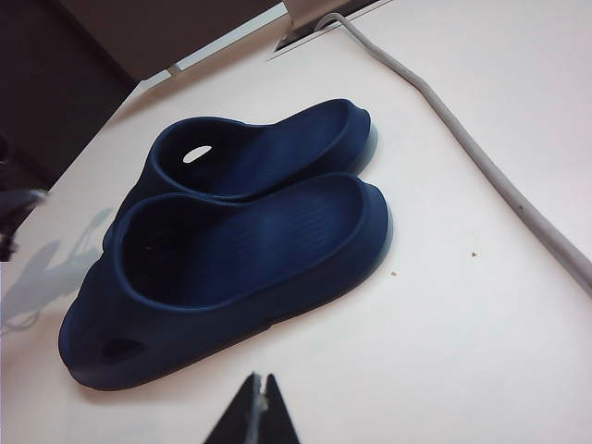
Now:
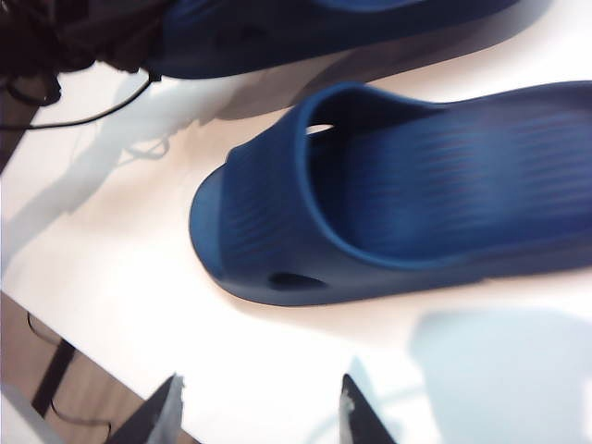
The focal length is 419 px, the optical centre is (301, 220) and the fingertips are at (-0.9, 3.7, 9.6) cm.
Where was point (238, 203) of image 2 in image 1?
[84, 305]
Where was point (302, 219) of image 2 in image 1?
[112, 283]
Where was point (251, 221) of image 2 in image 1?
[90, 310]
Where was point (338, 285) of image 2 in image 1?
[151, 344]
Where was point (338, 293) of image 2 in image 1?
[156, 356]
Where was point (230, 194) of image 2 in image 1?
[82, 303]
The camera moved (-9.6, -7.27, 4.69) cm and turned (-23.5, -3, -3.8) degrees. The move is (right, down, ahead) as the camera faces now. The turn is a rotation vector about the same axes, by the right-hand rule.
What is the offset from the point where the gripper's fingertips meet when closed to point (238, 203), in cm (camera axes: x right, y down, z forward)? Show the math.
Match in image 1: (84, 305)
Lens distortion: small
Without the rotation = (84, 305) rotated by (23.5, 3, 3.8) degrees = (110, 117)
Shift in x = 110 - 238 = -128 px
Pixels from centre = 110 - 301 = -191 px
Depth = (focal length * move right - pixels from centre * move ahead) / shift = (419 * (-9.6) - (-191) * 4.69) / (-128) = (-4022.4 - (-895.79)) / (-128) = -3126.61 / (-128) = 24.4 cm
Right of the camera = (x - centre x) * depth / focal length = (238 - 301) * 24.4 / 419 = -3.7 cm
Down from the camera = (y - centre y) * depth / focal length = (203 - 220) * 24.4 / 419 = -1.0 cm
Offset = (right, down, depth) - fingertips = (-3.7, -1.0, 24.4) - (-0.9, 3.7, 9.6) = (-2.8, -4.7, 14.8) cm
Between the fingers? no
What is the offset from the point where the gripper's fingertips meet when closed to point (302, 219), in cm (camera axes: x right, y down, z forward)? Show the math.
Match in image 1: (112, 283)
Lens distortion: small
Without the rotation = (112, 283) rotated by (23.5, 3, 3.8) degrees = (135, 96)
Shift in x = 135 - 302 = -167 px
Pixels from centre = 135 - 301 = -166 px
Depth = (focal length * move right - pixels from centre * move ahead) / shift = (419 * (-9.6) - (-166) * 4.69) / (-167) = (-4022.4 - (-778.54)) / (-167) = -3243.86 / (-167) = 19.4 cm
Right of the camera = (x - centre x) * depth / focal length = (302 - 301) * 19.4 / 419 = 0.0 cm
Down from the camera = (y - centre y) * depth / focal length = (219 - 220) * 19.4 / 419 = 0.0 cm
Offset = (right, down, depth) - fingertips = (0.0, 0.0, 19.4) - (-0.9, 3.7, 9.6) = (0.9, -3.7, 9.8) cm
Between the fingers? no
